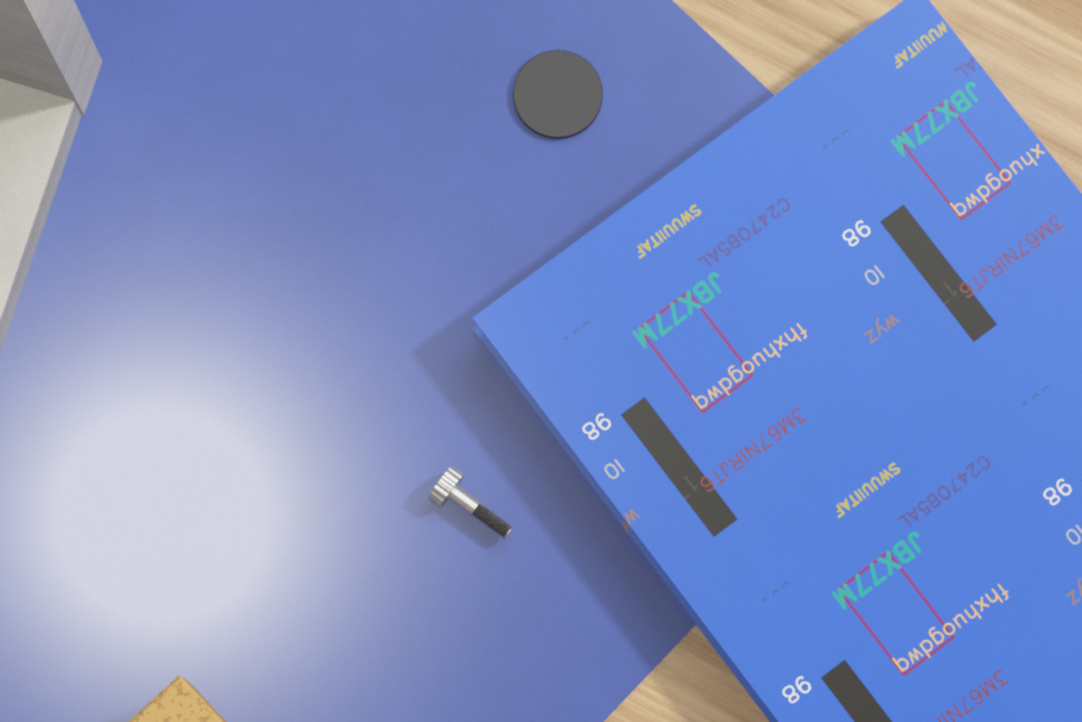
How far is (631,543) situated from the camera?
838 millimetres

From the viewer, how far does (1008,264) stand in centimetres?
83.1

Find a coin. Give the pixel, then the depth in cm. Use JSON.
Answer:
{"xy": [557, 94], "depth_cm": 85.3}

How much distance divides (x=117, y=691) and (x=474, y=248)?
0.434 ft

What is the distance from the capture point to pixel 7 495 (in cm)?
83.9

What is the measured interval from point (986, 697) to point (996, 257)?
0.332 ft

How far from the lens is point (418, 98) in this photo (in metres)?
0.854

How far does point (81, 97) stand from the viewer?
0.844m

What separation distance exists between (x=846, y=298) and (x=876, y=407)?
26 mm

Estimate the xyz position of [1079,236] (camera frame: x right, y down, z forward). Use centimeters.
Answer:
(12.4, -2.9, 83.2)

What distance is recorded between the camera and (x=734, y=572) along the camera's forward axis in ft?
2.687

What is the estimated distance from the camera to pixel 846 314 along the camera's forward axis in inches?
32.63

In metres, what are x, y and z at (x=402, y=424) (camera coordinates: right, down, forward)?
(-0.032, 0.015, 0.842)

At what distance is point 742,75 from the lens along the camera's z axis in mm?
856

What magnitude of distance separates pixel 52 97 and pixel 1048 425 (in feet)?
0.795
